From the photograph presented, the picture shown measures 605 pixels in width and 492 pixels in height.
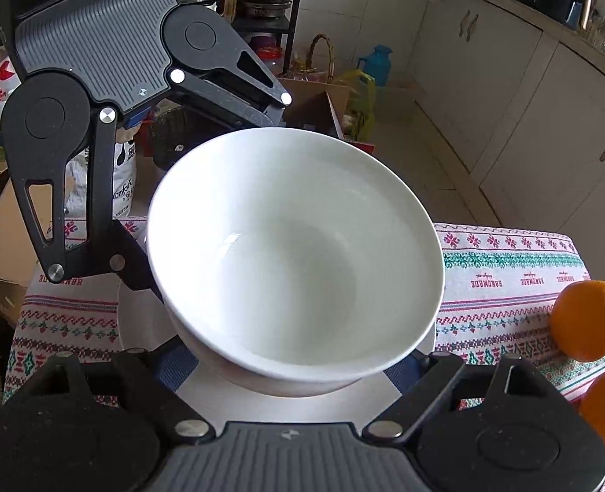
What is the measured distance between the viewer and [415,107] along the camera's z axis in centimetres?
152.6

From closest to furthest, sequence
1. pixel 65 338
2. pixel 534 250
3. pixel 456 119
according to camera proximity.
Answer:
pixel 65 338 < pixel 534 250 < pixel 456 119

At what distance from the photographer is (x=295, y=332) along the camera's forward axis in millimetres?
129

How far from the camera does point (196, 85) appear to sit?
0.460 feet

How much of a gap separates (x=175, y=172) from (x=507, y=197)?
3.982ft

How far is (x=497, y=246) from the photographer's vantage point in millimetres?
299

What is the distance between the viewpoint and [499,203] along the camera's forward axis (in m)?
1.066

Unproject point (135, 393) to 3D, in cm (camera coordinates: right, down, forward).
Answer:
(-4.0, 3.5, 6.6)

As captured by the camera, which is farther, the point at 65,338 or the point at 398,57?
the point at 398,57

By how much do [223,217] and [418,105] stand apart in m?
1.676

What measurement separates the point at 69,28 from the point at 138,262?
0.113 meters

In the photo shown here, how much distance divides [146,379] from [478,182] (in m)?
1.363

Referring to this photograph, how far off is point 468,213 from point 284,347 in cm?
129.6

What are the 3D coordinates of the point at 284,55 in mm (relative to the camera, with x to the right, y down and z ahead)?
(-70, -799, 1208)

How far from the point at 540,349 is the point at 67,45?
1.286 ft

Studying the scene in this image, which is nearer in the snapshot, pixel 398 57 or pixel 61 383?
pixel 61 383

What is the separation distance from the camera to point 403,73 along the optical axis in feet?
5.143

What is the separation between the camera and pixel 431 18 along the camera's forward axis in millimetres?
1251

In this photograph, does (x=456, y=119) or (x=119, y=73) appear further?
(x=456, y=119)

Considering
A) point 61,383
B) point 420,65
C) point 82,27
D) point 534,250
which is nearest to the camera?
point 61,383

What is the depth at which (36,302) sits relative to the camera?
18.2 centimetres

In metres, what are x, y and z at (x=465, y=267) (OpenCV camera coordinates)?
(0.149, 0.018, 0.272)

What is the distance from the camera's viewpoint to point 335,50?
1455 mm
